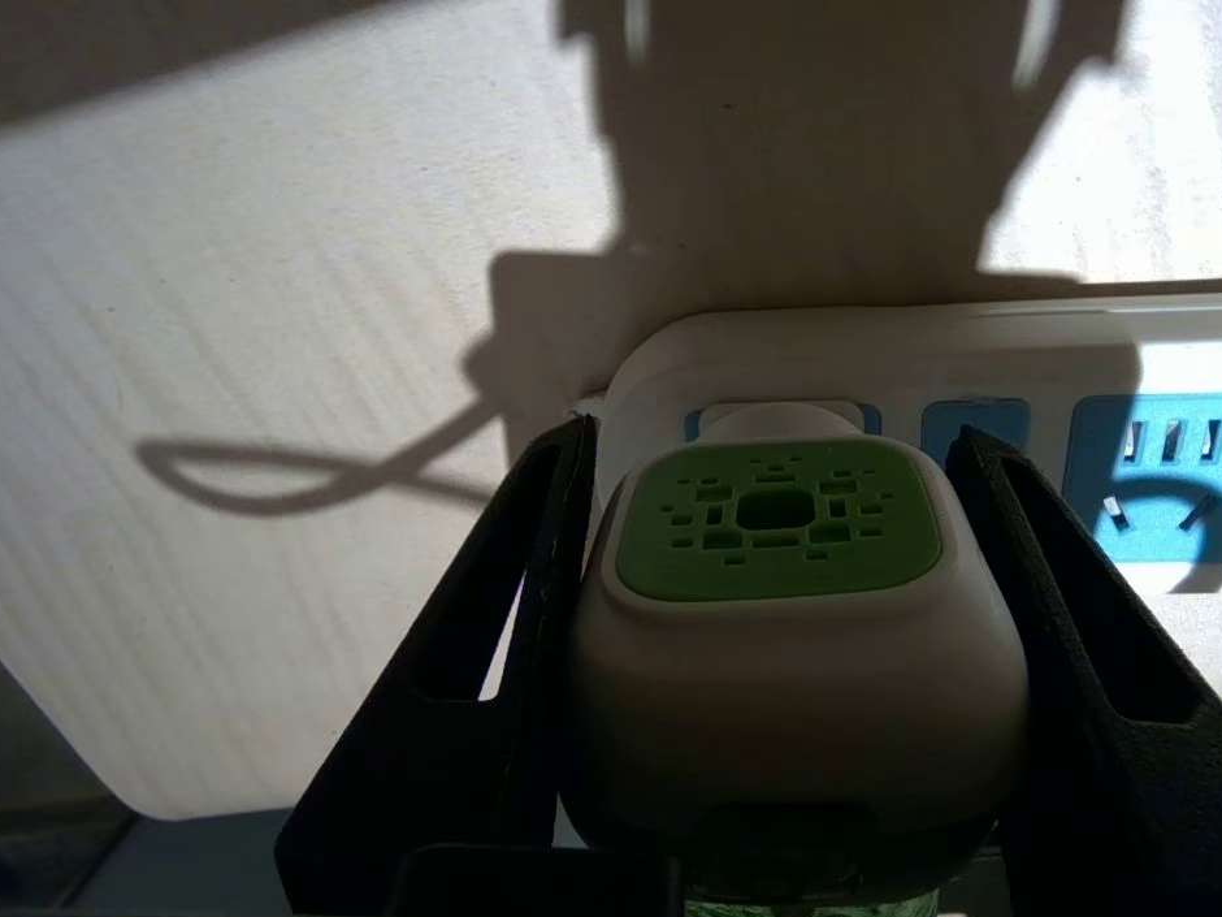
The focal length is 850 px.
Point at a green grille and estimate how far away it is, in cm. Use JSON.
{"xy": [770, 518], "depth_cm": 10.3}
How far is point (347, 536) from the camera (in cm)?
20.2
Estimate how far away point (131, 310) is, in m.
0.18
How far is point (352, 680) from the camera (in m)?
0.23
